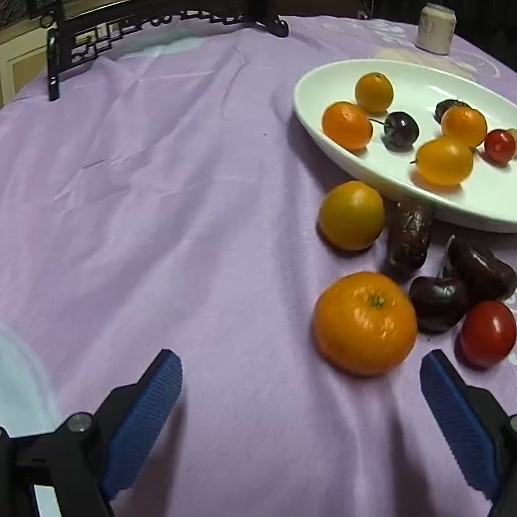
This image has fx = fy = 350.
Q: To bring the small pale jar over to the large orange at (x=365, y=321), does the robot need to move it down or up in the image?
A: Down.
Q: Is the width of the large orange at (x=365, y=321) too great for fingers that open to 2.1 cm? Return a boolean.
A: True
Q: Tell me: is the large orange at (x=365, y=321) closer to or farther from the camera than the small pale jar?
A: Closer.
